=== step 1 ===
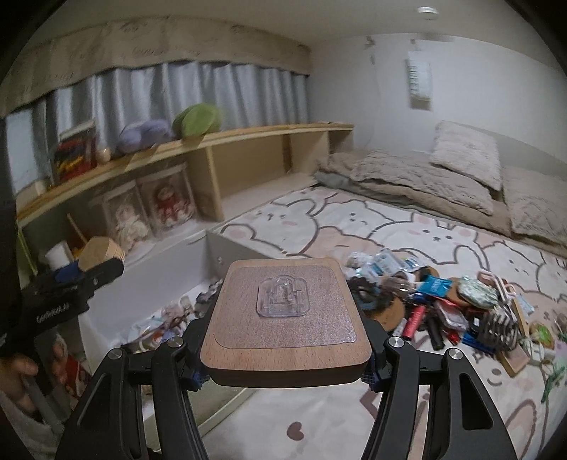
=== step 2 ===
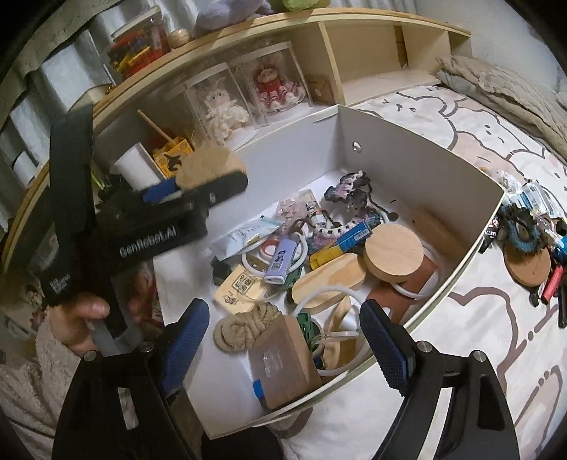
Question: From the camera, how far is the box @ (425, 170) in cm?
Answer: 21.0 cm

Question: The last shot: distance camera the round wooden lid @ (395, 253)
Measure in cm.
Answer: 20.7 cm

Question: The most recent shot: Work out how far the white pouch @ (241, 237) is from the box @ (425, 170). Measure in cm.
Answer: 24.1 cm

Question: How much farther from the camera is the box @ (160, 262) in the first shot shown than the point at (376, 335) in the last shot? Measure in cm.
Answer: 27.4 cm

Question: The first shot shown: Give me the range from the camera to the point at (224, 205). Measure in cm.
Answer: 83.8 cm

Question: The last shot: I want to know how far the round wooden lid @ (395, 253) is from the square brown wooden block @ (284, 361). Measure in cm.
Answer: 15.1 cm

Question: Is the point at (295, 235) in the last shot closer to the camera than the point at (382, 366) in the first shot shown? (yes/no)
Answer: no

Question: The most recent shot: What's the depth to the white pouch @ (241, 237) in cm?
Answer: 26.9 cm

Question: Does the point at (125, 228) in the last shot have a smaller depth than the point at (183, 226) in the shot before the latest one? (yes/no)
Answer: yes

